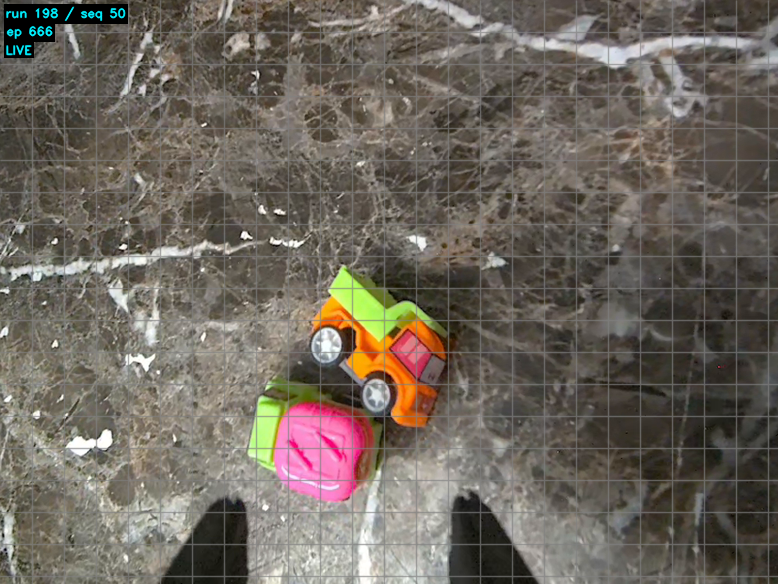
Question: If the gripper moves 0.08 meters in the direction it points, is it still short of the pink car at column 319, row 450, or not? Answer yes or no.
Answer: No.

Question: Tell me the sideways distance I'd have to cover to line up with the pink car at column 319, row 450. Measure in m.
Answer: Left: 0.007 meters.

